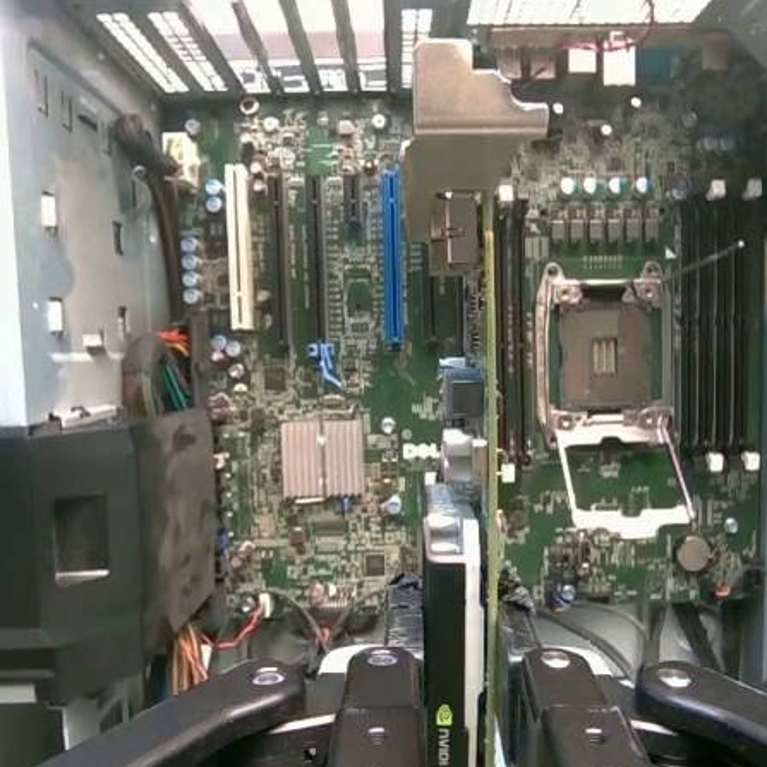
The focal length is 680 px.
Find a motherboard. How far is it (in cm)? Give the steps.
Pixel: (350, 392)
Opposite edges: (213, 374), (759, 318)
Span in the image = √((759 - 213)² + (374 - 318)²) = 549 px
True span ≈ 30.4 cm
Distance from the camera = focal length · true span / span in the image = 680 · 30.4 / 549 = 37.7 cm
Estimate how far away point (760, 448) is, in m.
0.38
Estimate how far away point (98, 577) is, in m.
0.24
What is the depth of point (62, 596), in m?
0.23
